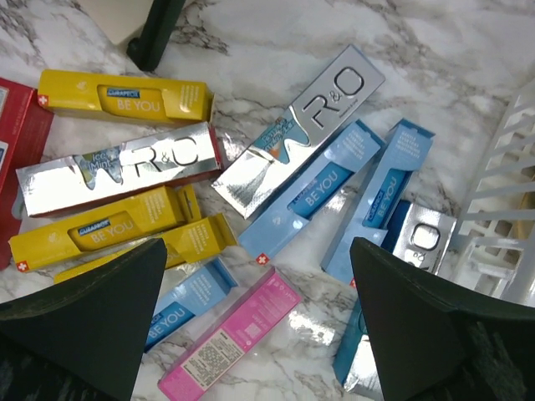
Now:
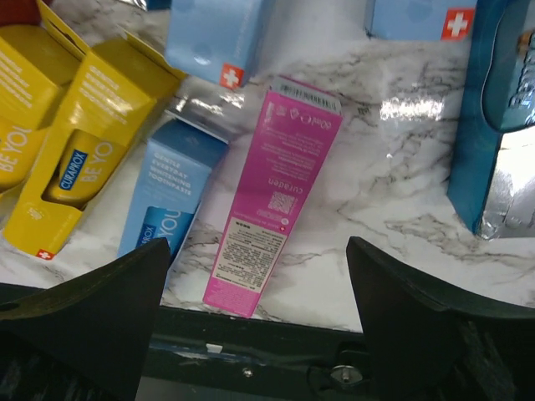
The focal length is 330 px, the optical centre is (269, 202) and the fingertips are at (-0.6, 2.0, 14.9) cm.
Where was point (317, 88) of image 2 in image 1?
[290, 280]
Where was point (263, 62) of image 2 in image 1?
[273, 258]
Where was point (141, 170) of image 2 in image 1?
[187, 280]
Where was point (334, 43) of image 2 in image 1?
[305, 265]
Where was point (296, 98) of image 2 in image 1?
[284, 281]
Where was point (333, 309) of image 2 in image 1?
out of view
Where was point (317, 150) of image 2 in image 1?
[284, 309]
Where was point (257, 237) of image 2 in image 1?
[228, 347]
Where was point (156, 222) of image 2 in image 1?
[165, 314]
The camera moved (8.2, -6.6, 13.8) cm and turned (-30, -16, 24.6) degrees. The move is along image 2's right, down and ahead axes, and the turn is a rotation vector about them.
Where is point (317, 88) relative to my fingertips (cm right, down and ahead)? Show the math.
Same point in image 1: (290, 280)
Lens distortion: small
Without the rotation = (290, 280) rotated by (30, 16, -24.6) degrees = (382, 67)
Disparity in x = 382 − 317 = 65 px
Pixels from centre = 382 − 269 = 113 px
Depth = (focal length × move right − pixels from centre × move ahead) / disparity = (330 × 8.2 − 113 × 13.8) / 65 = (2706 − 1559.4) / 65 = 1146.6 / 65 = 17.6 cm
Right of the camera = (x − centre x) × depth / focal length = (317 − 269) × 17.6 / 330 = 2.6 cm
Down from the camera = (y − centre y) × depth / focal length = (88 − 202) × 17.6 / 330 = -6.1 cm
Offset = (right, down, depth) − fingertips = (2.6, -6.1, 17.6) − (-0.6, 2.0, 14.9) = (3.2, -8.1, 2.7) cm
Is that point where the fingertips would close? no
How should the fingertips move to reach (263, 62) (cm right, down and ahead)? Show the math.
Same point in image 1: (273, 258)
Lens distortion: small
Without the rotation = (273, 258) rotated by (30, 16, -24.6) degrees = (356, 53)
Disparity in x = 356 − 263 = 93 px
Pixels from centre = 356 − 269 = 87 px
Depth = (focal length × move right − pixels from centre × move ahead) / disparity = (330 × 8.2 − 87 × 13.8) / 93 = (2706 − 1200.6) / 93 = 1505.4 / 93 = 16.2 cm
Right of the camera = (x − centre x) × depth / focal length = (263 − 269) × 16.2 / 330 = -0.3 cm
Down from the camera = (y − centre y) × depth / focal length = (62 − 202) × 16.2 / 330 = -6.9 cm
Offset = (right, down, depth) − fingertips = (-0.3, -6.9, 16.2) − (-0.6, 2.0, 14.9) = (0.3, -8.9, 1.3) cm
Is that point where the fingertips would close? no
